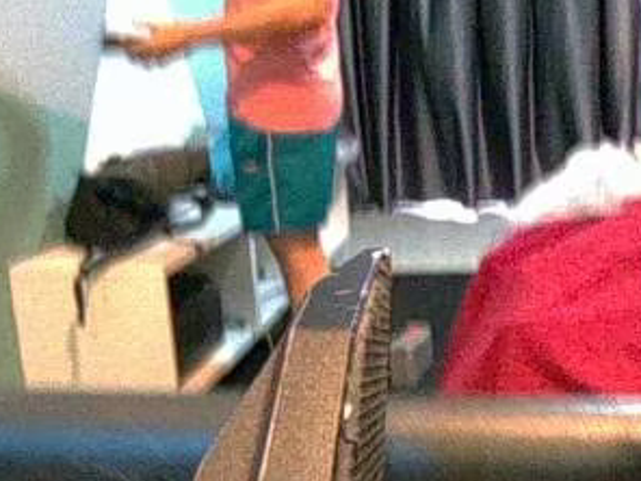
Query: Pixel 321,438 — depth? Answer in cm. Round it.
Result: 8 cm.
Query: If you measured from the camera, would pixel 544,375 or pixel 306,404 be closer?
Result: Pixel 306,404.
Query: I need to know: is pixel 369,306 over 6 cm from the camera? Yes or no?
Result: Yes.
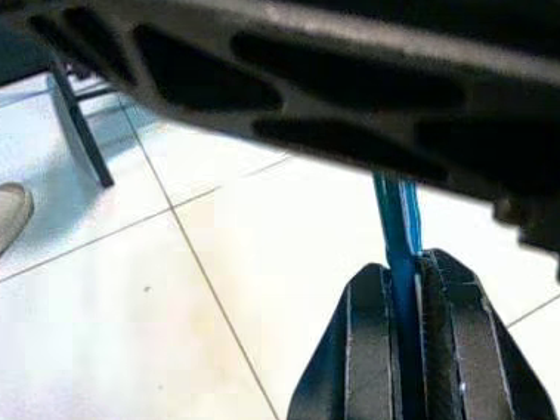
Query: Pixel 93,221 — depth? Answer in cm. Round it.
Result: 116 cm.
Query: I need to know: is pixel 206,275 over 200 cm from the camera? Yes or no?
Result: No.
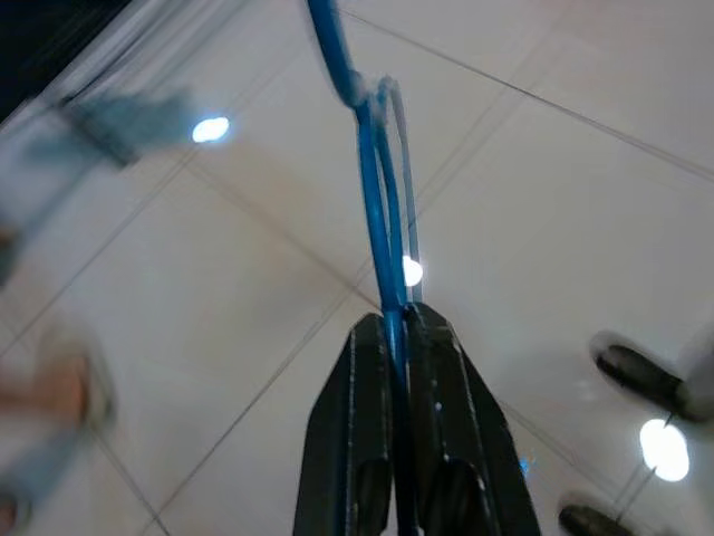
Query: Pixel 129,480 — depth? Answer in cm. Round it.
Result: 82 cm.
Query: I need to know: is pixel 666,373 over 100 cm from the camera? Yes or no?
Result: No.
